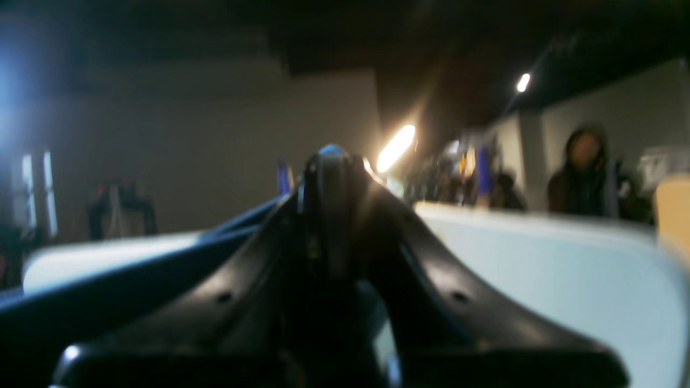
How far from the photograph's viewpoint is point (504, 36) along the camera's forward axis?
3.434 metres

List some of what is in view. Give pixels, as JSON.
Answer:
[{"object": "table", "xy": [539, 258]}, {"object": "t-shirt", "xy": [135, 275]}]

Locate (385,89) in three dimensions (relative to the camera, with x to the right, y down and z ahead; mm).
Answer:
(507, -1370, 3841)

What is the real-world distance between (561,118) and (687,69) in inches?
53.99

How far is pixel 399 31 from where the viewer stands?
3.352m

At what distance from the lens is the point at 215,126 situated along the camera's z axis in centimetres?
339.7

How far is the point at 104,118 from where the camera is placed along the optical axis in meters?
3.196

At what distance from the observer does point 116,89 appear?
10.592 ft

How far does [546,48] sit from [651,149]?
1948 mm

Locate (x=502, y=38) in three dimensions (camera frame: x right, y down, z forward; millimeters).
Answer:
(1839, -1839, 3463)

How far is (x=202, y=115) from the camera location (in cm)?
337.7

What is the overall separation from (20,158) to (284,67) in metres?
2.922

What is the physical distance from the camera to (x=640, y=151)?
152.06 inches

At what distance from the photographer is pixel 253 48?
3413 mm

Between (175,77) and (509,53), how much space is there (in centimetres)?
400.7
